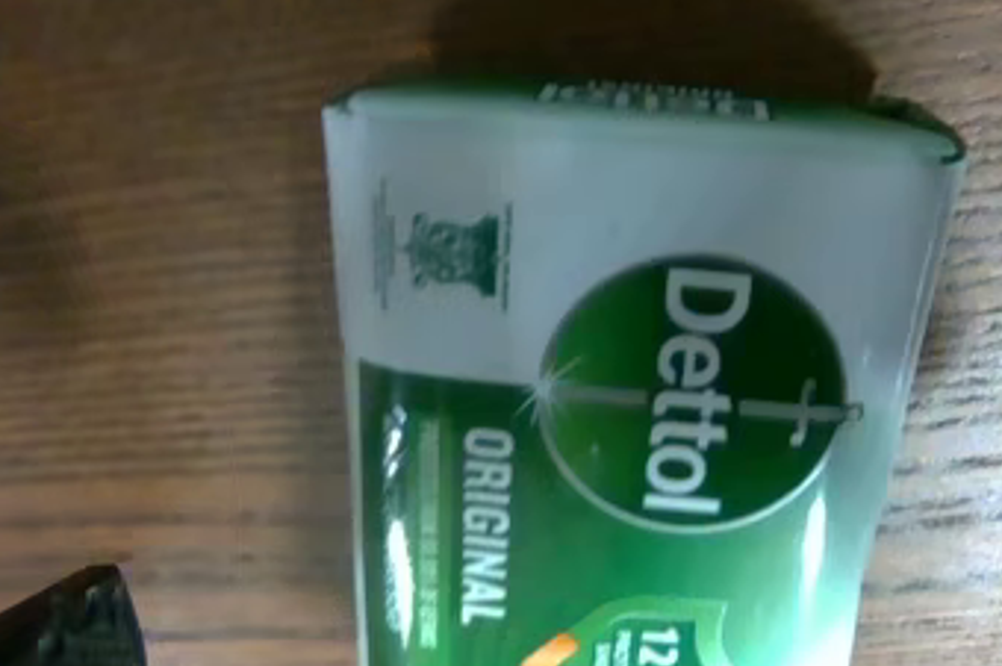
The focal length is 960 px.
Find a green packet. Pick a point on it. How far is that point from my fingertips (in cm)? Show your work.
Where the fingertips would meet: pixel (593, 622), depth ≈ 9.5 cm
Green packet: pixel (640, 254), depth ≈ 8.4 cm
Ahead = object depth - fingertip depth = 8.4 - 9.5 = -1.1 cm
Right of the fingertips ≈ 0.4 cm
Down from the fingertips ≈ -3.6 cm
Straight-line distance = √(ahead² + right² + down²) = √((-1.1)² + 0.4² + (-3.6)²) = 3.8 cm
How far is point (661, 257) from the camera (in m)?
0.084
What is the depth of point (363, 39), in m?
0.106
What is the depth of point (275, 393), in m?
0.123
